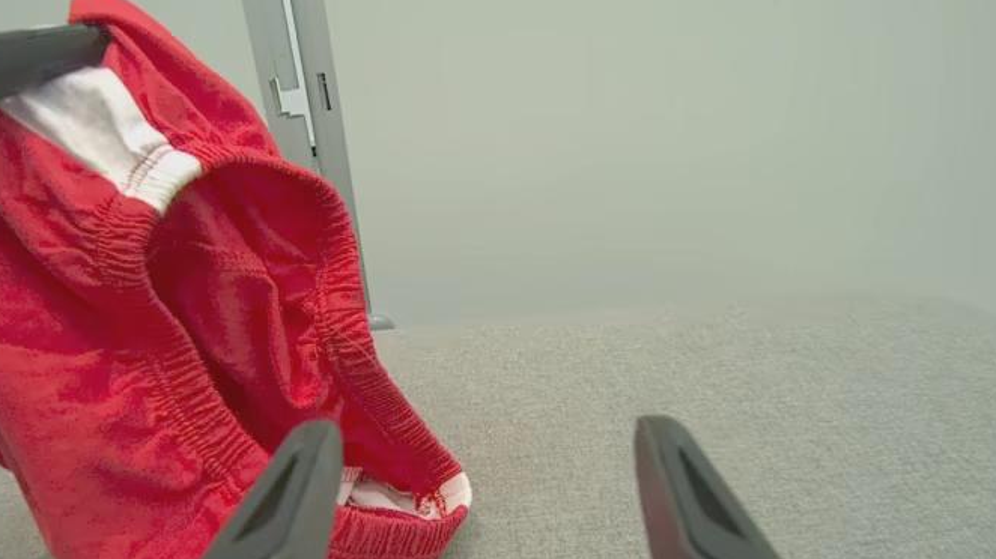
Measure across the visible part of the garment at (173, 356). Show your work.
Real span ≈ 13.7 cm
Opposite edges: (24, 497), (339, 200)
Apparent span = √((339 − 24)² + (497 − 200)²) = 433 px
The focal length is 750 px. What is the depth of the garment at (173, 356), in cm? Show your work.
Depth = focal length × real span ÷ apparent span = 750 × 13.7 ÷ 433 = 23.7 cm
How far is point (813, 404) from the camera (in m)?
0.377
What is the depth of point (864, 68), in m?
0.737
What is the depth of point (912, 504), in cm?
30.6
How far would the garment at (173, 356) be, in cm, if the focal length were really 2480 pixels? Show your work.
Depth = focal length × real span ÷ apparent span = 2480 × 13.7 ÷ 433 = 78.5 cm
